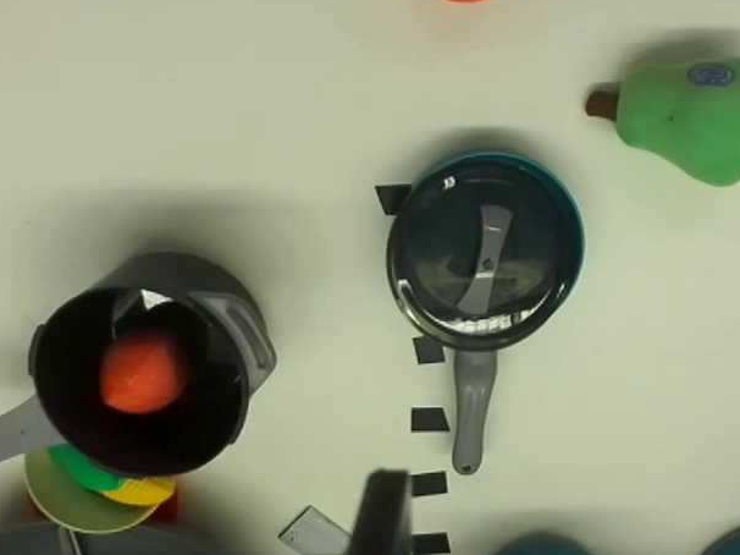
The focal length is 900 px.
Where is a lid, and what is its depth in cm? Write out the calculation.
Position in the image: (489, 234)
Endpoints: (412, 320), (553, 179)
Size in the image = sqrt((553 - 412)**2 + (320 - 179)**2) = 199 px
Real size ~ 11.8 cm
Distance from the camera = focal length * real size / size in the image = 900 * 11.8 / 199 = 53.4 cm
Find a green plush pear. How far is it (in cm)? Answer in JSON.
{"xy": [690, 108], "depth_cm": 47.7}
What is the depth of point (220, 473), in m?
0.612
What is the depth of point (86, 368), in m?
0.527
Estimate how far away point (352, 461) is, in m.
0.616
